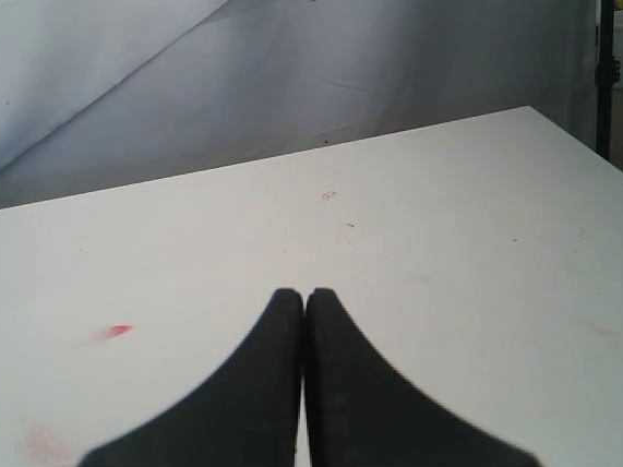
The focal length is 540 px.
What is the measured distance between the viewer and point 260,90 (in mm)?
904

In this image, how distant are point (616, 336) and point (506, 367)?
0.250 feet

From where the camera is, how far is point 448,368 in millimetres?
363

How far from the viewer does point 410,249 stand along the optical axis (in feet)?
1.57

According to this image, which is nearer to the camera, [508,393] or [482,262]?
[508,393]

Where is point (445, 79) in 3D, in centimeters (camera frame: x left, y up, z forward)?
(-23.0, 26.5, 92.0)

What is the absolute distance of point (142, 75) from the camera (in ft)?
2.86

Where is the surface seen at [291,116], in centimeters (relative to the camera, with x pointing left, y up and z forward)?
(3.4, 20.6, 93.4)

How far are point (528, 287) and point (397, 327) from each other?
105 millimetres

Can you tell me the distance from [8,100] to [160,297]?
0.60m

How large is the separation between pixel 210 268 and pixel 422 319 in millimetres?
207

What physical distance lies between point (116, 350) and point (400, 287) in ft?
0.77

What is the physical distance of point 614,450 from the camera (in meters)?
0.30

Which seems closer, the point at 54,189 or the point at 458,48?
the point at 458,48

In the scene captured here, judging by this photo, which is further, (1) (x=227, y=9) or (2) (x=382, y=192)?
(1) (x=227, y=9)

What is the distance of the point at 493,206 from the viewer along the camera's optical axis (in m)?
0.52

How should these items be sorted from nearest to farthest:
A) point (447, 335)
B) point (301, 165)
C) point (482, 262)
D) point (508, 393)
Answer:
point (508, 393) → point (447, 335) → point (482, 262) → point (301, 165)

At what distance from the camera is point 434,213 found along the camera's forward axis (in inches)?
20.57

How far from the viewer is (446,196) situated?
544mm

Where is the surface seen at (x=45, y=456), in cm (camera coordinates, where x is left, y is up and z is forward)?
(17.3, -14.5, 35.7)

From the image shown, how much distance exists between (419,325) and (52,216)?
0.48 m

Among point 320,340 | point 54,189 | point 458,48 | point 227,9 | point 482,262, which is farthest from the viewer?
point 54,189

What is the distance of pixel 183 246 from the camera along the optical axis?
1.799 feet
